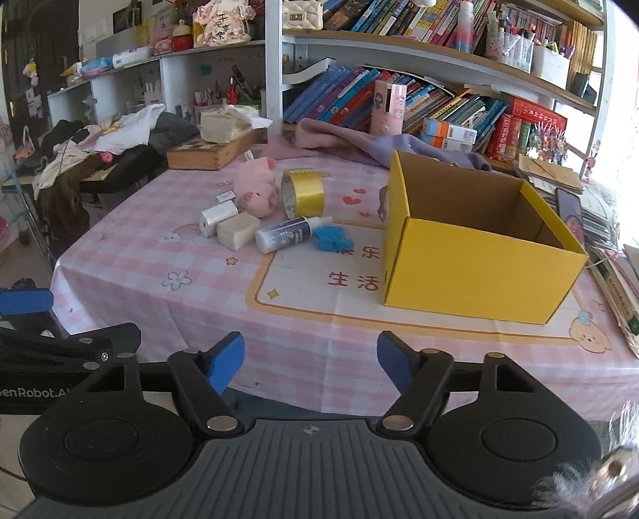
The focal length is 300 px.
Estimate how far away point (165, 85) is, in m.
0.79
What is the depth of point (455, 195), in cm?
44.7
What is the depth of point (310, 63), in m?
0.86
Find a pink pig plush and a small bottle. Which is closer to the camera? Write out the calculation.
Pink pig plush: at (256, 190), depth: about 45.2 cm
Small bottle: at (278, 236), depth: about 39.7 cm
Compare the depths: 39.7 < 45.2
Closer: small bottle
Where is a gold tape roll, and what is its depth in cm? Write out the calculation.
Position in the image: (302, 188)
Opposite edges: (301, 170), (304, 217)
Span in pixels = sqrt((304 - 301)^2 + (217 - 170)^2) = 47 px
Actual span: about 6.9 cm
Depth = focal length * actual span / span in pixels = 300 * 6.9 / 47 = 44.0 cm
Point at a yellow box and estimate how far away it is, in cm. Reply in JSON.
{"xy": [473, 244], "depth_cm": 26.3}
